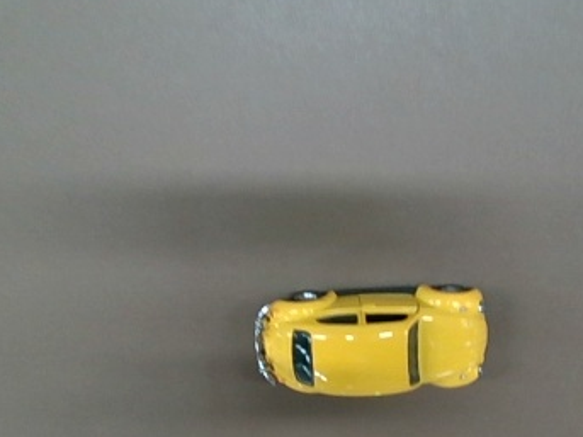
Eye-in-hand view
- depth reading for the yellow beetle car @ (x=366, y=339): 286 mm.
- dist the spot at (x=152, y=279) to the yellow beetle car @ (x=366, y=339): 108 mm.
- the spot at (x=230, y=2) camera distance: 291 mm.
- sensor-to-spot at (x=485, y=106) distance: 294 mm.
